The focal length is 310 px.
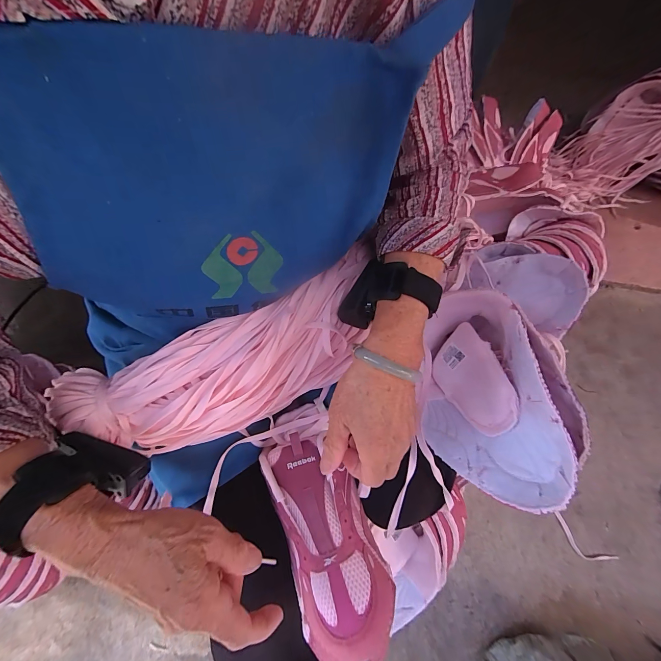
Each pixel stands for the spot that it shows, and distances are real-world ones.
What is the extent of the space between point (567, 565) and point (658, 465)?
31.3 cm

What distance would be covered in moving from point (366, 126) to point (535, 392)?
236mm

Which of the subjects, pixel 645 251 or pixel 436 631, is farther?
pixel 645 251

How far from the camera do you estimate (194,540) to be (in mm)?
214

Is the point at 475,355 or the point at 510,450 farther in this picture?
the point at 475,355

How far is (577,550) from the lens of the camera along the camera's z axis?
24.13 inches

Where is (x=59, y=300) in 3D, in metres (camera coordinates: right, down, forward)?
(-0.507, -0.057, 0.572)

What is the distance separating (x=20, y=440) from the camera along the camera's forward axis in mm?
212

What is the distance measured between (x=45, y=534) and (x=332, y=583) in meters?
0.220

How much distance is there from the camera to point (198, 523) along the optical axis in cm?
22.3

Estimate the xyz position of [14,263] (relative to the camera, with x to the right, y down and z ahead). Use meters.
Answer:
(-0.216, -0.046, 0.209)

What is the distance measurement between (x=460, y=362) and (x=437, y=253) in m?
0.147

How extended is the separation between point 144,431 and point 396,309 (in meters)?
0.249

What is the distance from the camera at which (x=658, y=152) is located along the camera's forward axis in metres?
0.880

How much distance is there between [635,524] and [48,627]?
114.7cm

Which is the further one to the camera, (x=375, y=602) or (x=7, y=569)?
(x=7, y=569)

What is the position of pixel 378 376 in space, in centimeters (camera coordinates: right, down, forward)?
(3.8, 3.6, 24.1)

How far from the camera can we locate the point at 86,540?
0.190 meters

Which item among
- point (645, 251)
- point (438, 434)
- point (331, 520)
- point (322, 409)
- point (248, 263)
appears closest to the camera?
point (248, 263)

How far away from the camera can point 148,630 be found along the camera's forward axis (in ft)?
1.811

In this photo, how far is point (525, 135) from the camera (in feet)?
2.121

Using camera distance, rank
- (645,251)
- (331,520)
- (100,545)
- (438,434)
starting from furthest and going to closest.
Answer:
1. (645,251)
2. (438,434)
3. (331,520)
4. (100,545)

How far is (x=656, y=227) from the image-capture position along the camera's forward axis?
92.5 cm
